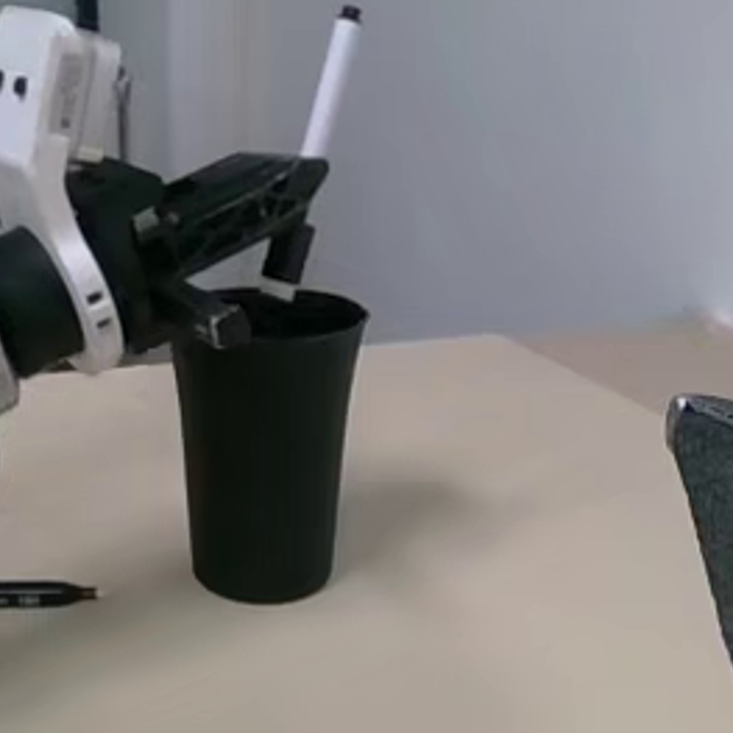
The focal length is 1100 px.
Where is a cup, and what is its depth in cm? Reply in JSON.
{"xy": [282, 427], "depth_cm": 40.7}
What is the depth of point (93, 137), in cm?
34.9
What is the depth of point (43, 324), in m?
0.35
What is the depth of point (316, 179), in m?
0.40
